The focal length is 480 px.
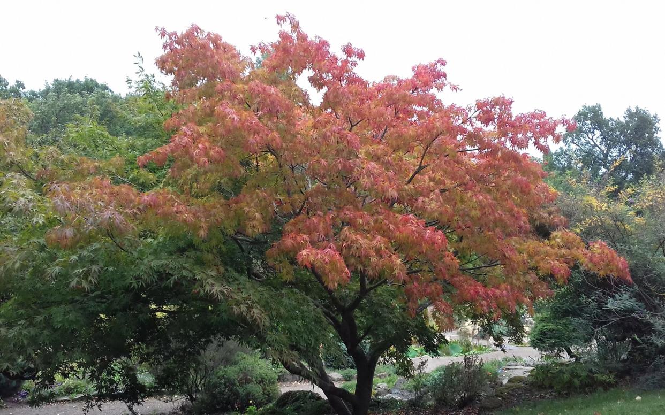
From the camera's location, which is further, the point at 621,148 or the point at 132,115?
the point at 621,148

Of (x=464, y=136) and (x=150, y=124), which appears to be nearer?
(x=464, y=136)

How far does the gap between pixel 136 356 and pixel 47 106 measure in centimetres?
2257

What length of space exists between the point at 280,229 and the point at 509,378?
10.5 meters

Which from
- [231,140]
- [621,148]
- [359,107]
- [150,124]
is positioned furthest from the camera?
[621,148]

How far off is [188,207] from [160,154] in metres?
0.87

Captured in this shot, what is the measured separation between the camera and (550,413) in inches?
330

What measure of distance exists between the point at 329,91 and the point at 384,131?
101cm

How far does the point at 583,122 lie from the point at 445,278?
35.4m

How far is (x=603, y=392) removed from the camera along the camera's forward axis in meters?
9.38

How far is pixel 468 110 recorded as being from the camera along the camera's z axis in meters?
6.70

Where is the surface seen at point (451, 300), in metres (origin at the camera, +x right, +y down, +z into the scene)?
(1.68, 1.32, 6.84)

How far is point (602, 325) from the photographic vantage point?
33.8ft

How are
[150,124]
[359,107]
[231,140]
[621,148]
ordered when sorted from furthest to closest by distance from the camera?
1. [621,148]
2. [150,124]
3. [359,107]
4. [231,140]

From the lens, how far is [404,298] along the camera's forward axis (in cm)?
738

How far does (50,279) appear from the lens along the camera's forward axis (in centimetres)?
588

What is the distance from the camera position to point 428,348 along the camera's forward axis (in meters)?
9.22

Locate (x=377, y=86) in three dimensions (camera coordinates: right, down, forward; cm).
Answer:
(67, -179, 717)

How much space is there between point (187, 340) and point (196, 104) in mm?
3913

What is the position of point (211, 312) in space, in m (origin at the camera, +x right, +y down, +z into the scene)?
(-1.66, 1.43, 6.61)

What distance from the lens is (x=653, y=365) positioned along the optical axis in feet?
31.0

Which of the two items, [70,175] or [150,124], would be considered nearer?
[70,175]

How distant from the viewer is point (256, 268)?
7574mm
